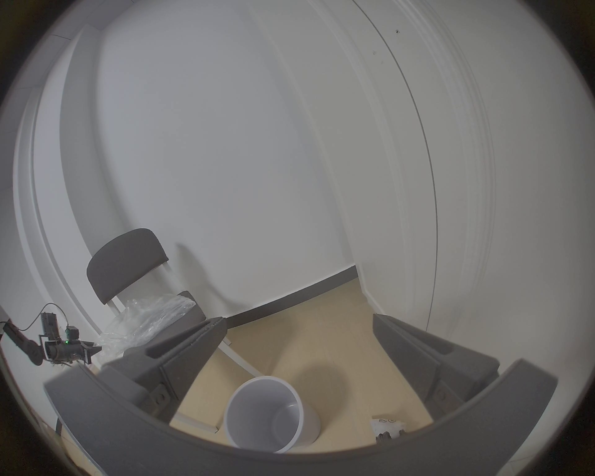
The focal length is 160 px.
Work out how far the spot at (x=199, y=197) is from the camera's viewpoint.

66.2 cm, roughly.

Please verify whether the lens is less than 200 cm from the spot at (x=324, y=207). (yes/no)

yes

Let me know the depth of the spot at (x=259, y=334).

Approximately 80.7 cm.

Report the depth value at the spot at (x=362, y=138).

Somewhere near 24.0 cm.

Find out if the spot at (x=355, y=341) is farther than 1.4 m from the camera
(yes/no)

no

